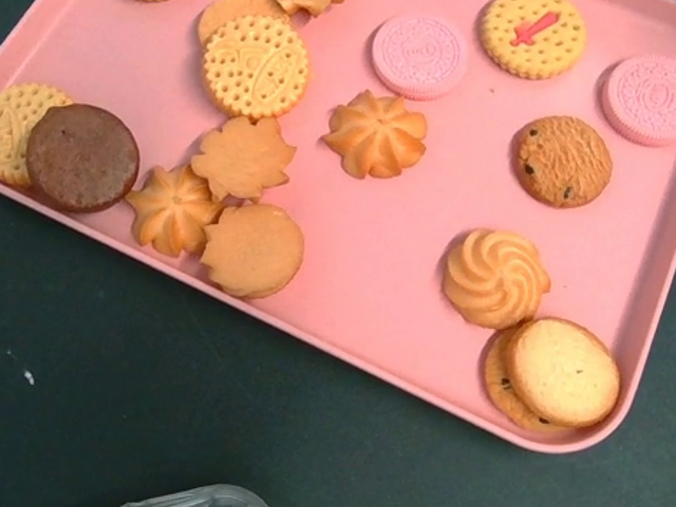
[request] An arrow drawn on the photo from the dark brown cookie located at (83, 154) to the pale pink cookie located at (653, 92) points which way horizontally, left or right?
[reply] right
[request] If I poke the right side of the dark brown cookie located at (83, 154), as seen in the image, does it move closer to the pale pink cookie located at (653, 92)?
[reply] no
